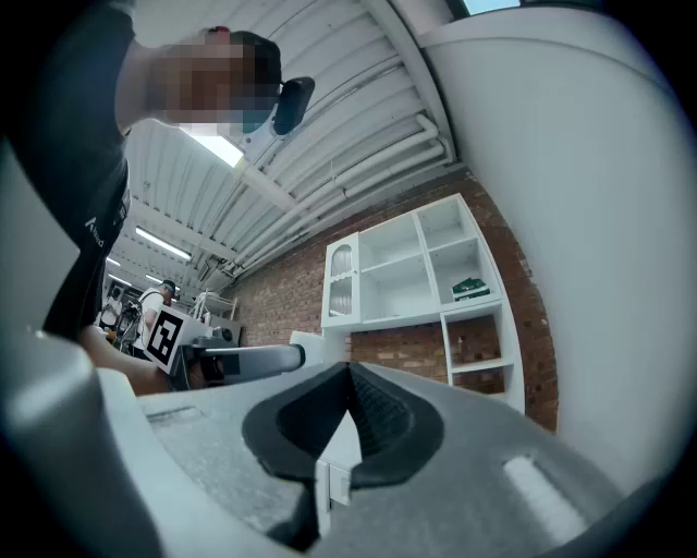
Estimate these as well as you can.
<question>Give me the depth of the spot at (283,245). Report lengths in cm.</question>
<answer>Around 232.9 centimetres.</answer>
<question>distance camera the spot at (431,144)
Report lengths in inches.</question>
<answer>Around 45.8 inches.</answer>
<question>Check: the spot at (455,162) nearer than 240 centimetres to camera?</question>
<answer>Yes.</answer>
